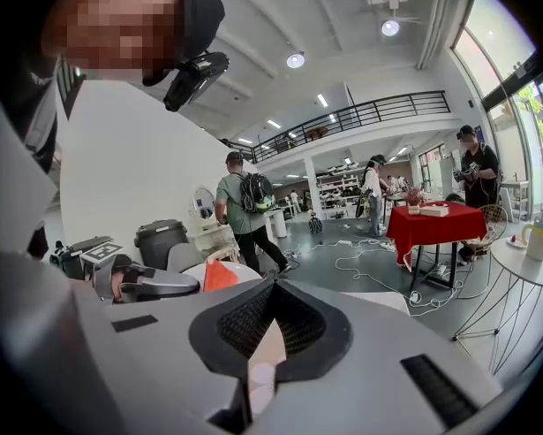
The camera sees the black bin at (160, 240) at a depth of 4 ft.
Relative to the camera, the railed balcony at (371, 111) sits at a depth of 9 ft.
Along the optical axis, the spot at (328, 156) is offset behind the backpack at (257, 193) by 10 ft.
